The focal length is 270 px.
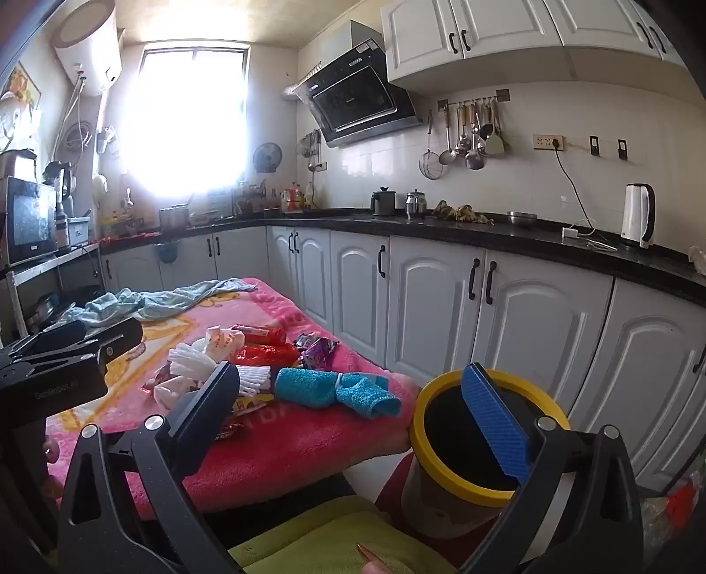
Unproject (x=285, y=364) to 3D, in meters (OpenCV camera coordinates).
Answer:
(-0.096, 0.109, 0.380)

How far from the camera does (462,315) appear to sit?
823 millimetres

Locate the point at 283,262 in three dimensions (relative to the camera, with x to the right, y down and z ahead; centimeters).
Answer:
(-46.7, -19.3, 182.3)

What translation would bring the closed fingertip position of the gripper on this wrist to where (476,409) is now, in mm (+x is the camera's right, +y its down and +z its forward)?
(51, 13, -33)

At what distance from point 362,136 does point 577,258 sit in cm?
163.3

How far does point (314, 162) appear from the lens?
2255 mm

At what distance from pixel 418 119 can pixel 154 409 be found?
164.7cm

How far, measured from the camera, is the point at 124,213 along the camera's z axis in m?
1.461

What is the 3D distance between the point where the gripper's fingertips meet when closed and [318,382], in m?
0.215

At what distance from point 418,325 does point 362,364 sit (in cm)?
61.0

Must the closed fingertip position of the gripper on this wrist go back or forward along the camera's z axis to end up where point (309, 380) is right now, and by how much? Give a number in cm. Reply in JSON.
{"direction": "forward", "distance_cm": 19.7}

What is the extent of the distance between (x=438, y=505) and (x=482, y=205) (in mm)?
1290

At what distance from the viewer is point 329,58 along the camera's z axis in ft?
4.413

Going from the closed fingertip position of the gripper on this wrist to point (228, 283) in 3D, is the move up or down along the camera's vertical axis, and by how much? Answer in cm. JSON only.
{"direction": "up", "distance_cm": 6.2}

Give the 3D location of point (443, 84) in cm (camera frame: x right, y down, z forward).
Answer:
(48.0, -106.3, 103.8)

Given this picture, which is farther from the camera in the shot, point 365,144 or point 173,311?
point 365,144

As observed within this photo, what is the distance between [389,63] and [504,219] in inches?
38.70

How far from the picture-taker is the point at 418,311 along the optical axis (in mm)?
972

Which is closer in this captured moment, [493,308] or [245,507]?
[245,507]

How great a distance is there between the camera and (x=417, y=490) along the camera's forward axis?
33.5 centimetres

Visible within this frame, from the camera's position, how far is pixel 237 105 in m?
1.986

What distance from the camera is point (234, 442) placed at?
0.258 m

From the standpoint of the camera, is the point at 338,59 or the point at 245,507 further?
the point at 338,59

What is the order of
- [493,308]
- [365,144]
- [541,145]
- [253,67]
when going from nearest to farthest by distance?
[493,308]
[541,145]
[365,144]
[253,67]

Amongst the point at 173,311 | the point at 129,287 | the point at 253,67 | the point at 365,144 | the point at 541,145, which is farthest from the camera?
the point at 253,67

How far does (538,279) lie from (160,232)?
2061 millimetres

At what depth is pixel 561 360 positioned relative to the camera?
1.854 ft
